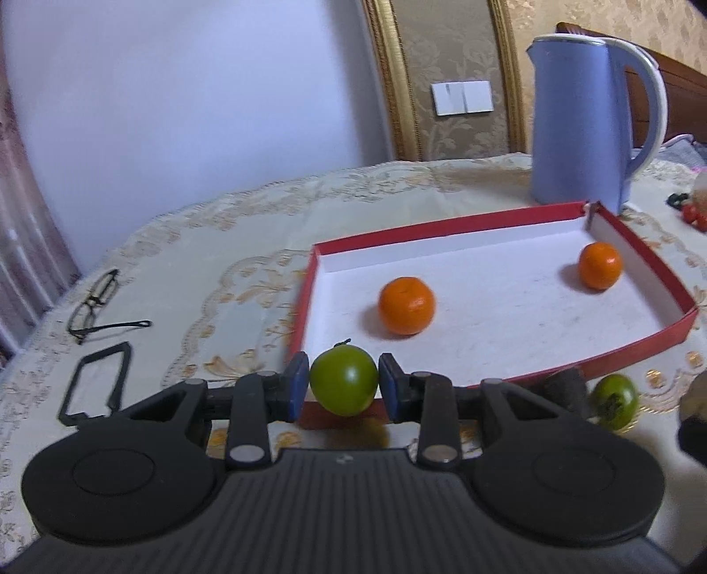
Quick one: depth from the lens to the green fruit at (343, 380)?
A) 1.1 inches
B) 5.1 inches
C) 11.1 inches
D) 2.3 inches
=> B
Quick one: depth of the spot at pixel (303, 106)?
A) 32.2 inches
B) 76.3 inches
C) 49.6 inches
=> A
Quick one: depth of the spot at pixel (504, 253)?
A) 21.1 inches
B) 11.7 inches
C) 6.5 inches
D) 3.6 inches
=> B
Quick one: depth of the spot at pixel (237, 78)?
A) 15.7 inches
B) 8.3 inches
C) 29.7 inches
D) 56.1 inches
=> C
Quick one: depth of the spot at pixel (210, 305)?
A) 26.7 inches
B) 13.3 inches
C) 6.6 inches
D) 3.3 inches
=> B
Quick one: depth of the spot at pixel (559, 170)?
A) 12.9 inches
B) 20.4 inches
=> A
